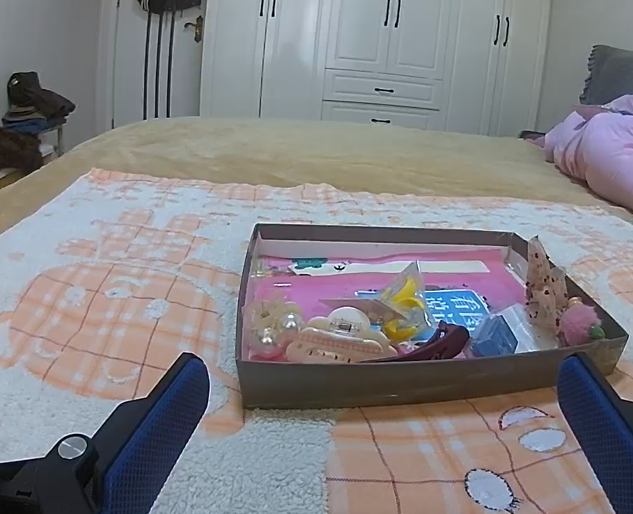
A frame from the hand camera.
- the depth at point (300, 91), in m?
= 2.597
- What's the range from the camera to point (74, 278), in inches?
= 14.9
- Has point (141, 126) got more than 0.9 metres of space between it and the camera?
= yes
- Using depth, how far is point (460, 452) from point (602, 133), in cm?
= 99.9
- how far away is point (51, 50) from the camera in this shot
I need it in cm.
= 211.2
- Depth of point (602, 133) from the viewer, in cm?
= 87.2
